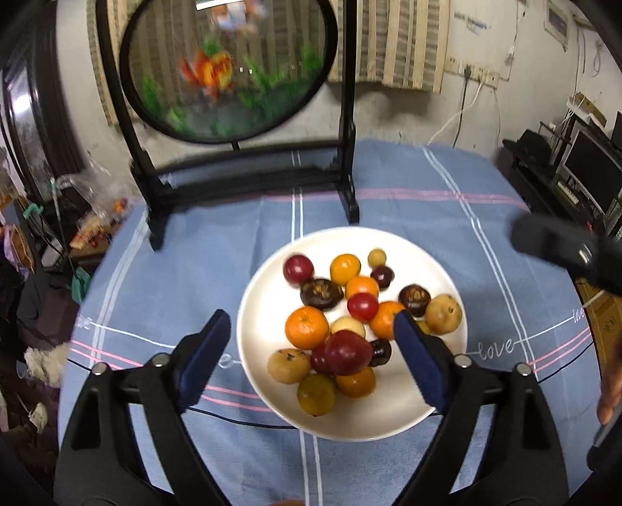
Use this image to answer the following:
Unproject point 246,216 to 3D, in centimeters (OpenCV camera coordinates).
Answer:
(-10.5, -5.0, 38.0)

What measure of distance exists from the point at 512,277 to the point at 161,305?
52.6cm

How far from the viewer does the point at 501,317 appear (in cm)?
24.2

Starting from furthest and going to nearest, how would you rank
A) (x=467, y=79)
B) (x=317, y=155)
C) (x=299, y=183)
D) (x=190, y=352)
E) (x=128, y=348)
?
(x=467, y=79)
(x=317, y=155)
(x=299, y=183)
(x=128, y=348)
(x=190, y=352)

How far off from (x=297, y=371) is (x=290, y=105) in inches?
12.71

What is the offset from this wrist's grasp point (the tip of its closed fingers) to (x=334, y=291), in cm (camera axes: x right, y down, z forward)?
(2.7, 1.4, 13.0)

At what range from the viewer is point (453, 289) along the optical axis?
0.810ft

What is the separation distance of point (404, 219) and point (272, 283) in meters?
0.230

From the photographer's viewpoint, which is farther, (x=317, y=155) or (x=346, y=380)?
(x=317, y=155)

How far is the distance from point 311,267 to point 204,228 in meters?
0.205

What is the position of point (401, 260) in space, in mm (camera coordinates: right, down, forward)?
(118, 17, 295)

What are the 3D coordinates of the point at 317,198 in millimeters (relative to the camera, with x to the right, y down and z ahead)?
(12, -85, 413)

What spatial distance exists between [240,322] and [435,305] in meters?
0.210

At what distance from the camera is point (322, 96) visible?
0.828 metres

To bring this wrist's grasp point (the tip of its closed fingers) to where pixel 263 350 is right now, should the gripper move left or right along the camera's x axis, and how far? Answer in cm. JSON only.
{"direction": "left", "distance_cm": 5.0}

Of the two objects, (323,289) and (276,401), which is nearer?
(276,401)

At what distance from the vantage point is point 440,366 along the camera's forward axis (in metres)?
0.065

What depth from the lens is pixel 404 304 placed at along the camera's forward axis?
0.251m

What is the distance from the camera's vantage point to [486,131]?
859 millimetres

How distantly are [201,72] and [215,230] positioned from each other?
0.242 m

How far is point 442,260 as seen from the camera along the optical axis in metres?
0.309

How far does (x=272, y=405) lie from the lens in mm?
181

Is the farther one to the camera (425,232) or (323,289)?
(425,232)

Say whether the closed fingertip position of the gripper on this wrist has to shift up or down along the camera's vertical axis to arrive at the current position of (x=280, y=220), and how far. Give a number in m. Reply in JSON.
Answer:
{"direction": "up", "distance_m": 0.076}

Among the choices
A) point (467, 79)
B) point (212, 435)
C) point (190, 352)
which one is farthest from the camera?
point (467, 79)

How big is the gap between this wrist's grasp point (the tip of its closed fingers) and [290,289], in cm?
15.8

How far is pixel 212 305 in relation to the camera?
0.910 ft
